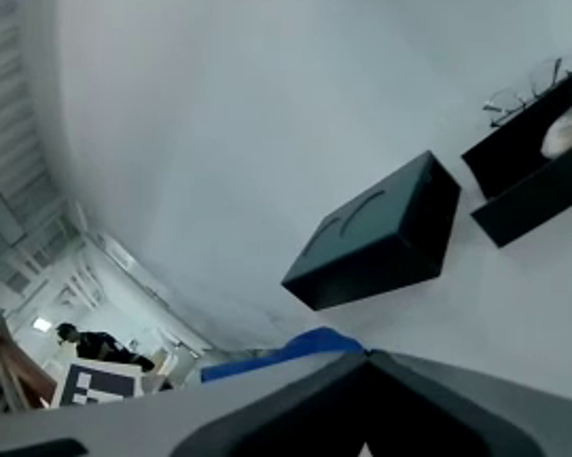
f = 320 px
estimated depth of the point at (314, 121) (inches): 28.4
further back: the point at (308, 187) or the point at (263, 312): point at (263, 312)
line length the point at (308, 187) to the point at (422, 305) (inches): 25.5
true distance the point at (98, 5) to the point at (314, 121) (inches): 33.9
